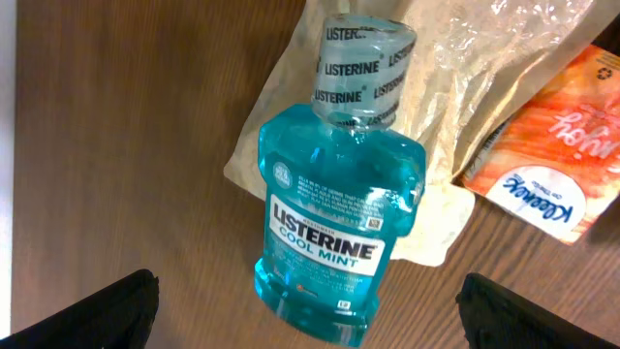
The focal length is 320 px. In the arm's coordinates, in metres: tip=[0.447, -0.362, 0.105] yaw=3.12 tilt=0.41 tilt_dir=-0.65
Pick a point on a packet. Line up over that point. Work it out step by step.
Packet: at (543, 170)
Where the gripper would land: (366, 199)
Gap right in the image ≈ 0.082 m
Gap up in the image ≈ 0.028 m
Image right, in the arm's axes = (cos(yaw), sin(yaw)) = (cos(3.12), sin(3.12)) = (-1.000, 0.022)
Image up, in the arm's axes = (-sin(yaw), cos(yaw)) = (-0.022, -1.000)
Move = gap right · image right + gap up · image up = 0.082 · (-1.000, 0.022) + 0.028 · (-0.022, -1.000) = (-0.083, -0.026) m
Goal = tip + move = (0.447, -0.362) + (-0.083, -0.026) = (0.364, -0.388) m
Distance to move = √((-0.083)² + (-0.026)²) = 0.087 m
Lined up before the move (within 0.02 m)? 0.087 ≥ 0.02, so no
